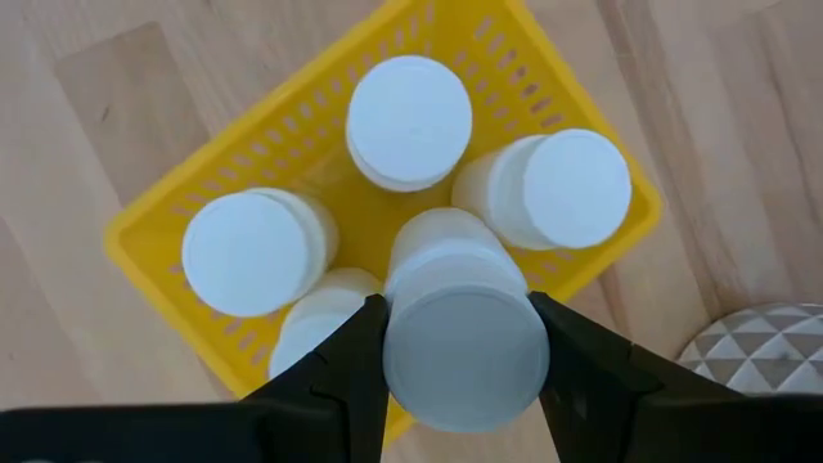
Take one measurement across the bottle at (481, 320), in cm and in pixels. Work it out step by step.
Physical span ≈ 3.2 cm
Edge pixels: (388, 320), (540, 320)
Apparent span = 540 - 388 = 152 px
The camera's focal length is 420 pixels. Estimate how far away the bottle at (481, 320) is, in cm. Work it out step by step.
Depth = focal length × physical span / apparent span = 420 × 3.2 / 152 = 8.8 cm
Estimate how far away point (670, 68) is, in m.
0.197
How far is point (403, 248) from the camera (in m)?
0.122
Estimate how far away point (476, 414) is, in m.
0.091
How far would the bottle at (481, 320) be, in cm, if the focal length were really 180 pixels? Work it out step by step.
Depth = focal length × physical span / apparent span = 180 × 3.2 / 152 = 3.8 cm
